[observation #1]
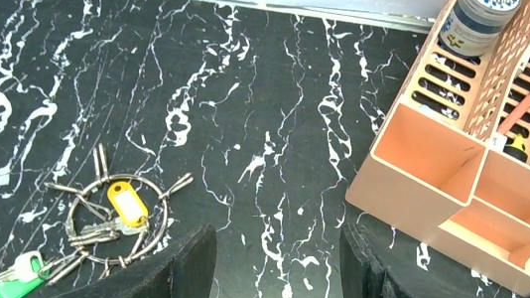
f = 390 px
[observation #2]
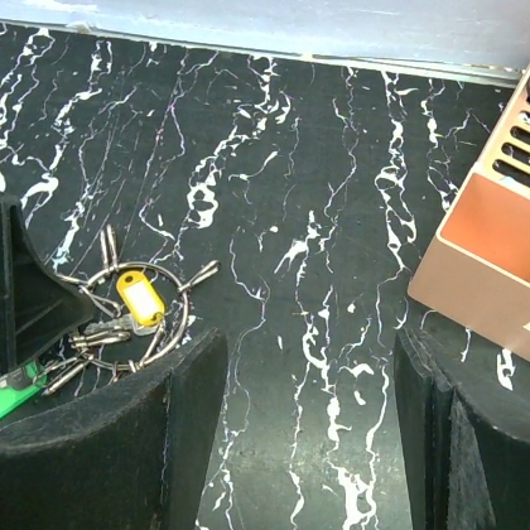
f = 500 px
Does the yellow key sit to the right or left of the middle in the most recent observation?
Left

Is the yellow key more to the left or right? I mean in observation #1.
Left

